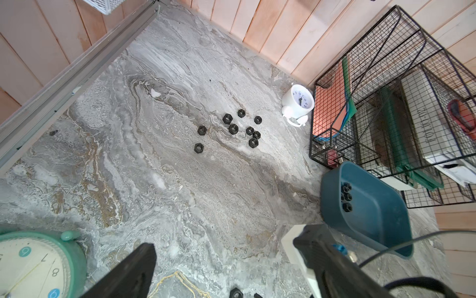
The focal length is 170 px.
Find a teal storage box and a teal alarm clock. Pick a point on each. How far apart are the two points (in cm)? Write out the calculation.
Teal storage box: pixel (375, 222), depth ~ 46.3 cm
Teal alarm clock: pixel (42, 259), depth ~ 19.3 cm
Offset across the image ~ 62.3 cm
Depth offset = 46.3 - 19.3 = 27.0 cm
Straight-line distance = sqrt(offset across the image**2 + depth offset**2) = sqrt(62.3**2 + 27.0**2) = 67.9 cm
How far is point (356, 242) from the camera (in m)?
0.417
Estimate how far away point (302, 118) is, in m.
0.481
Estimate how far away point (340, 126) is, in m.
0.432
